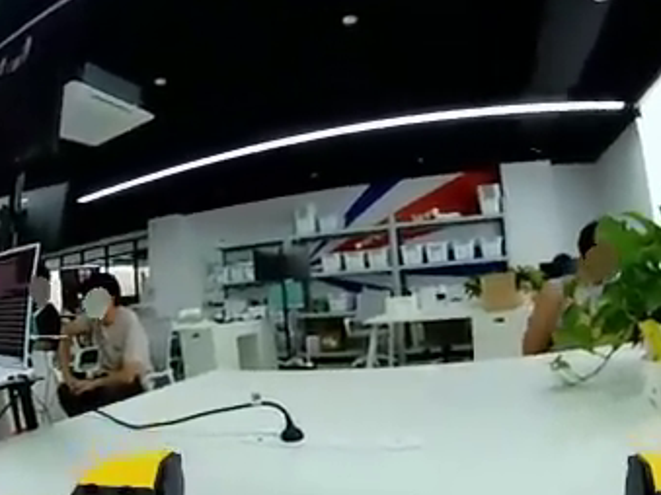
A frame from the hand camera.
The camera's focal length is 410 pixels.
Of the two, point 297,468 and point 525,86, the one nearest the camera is point 297,468.
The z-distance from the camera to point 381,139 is 14.8 ft.
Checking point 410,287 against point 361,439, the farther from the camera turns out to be point 410,287.
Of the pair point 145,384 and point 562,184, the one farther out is point 562,184.
